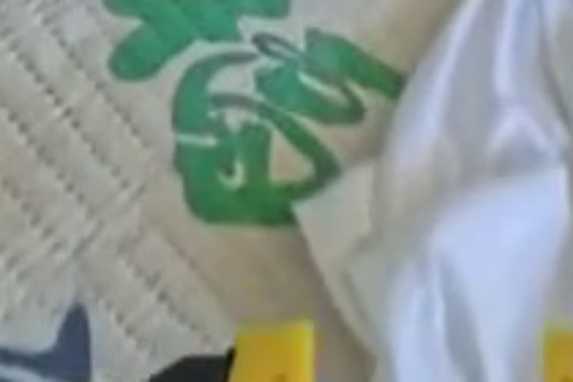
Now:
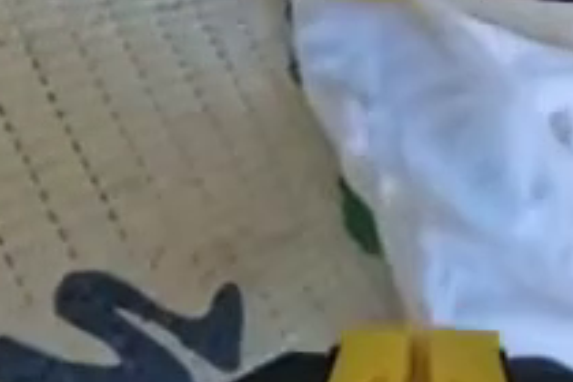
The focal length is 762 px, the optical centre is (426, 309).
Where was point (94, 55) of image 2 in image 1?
out of view
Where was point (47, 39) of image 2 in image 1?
out of view
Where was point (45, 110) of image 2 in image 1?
out of view
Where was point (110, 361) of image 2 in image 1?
out of view
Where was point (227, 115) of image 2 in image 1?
[53, 143]
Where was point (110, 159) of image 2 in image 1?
out of view
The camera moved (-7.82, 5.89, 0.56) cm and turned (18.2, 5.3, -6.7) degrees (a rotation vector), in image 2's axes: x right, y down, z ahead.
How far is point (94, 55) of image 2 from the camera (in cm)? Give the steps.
In image 1: out of view, so can't triangulate
Estimated depth: about 18.6 cm
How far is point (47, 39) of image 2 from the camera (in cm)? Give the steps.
In image 1: out of view, so can't triangulate
Estimated depth: about 17.7 cm
